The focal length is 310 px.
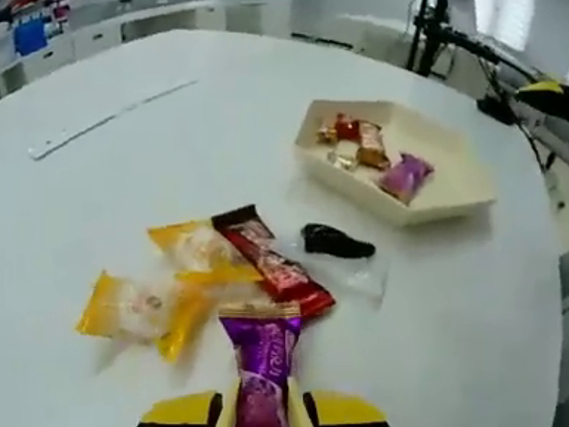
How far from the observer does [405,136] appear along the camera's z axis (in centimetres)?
36.1

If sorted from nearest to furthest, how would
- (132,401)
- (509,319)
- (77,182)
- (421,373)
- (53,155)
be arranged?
(132,401) < (421,373) < (509,319) < (77,182) < (53,155)

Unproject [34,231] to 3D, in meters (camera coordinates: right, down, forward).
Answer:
(-0.222, 0.007, 0.214)

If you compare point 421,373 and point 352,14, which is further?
point 352,14

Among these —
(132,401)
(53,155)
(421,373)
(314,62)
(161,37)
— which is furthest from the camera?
(161,37)

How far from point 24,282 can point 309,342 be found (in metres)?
0.216

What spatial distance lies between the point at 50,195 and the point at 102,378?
0.211 meters

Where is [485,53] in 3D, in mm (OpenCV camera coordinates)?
(504, -418, 587)

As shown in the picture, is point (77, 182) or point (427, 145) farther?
point (427, 145)

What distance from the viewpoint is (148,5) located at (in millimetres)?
3535

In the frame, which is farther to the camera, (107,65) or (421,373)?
(107,65)

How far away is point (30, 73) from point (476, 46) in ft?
7.676

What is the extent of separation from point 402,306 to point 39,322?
0.811 ft

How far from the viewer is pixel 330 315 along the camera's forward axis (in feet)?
0.595

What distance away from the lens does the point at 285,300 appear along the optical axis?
0.575 feet

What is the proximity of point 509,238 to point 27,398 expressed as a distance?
1.360 feet

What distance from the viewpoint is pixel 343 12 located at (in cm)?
382.2

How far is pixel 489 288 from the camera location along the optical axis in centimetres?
20.5

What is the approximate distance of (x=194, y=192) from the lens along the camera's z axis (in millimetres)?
258

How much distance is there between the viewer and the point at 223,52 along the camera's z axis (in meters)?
0.664

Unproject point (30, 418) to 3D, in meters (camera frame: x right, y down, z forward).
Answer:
(-0.147, 0.113, 0.104)

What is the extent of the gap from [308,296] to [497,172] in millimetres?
345

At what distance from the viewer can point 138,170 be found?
28.1 centimetres
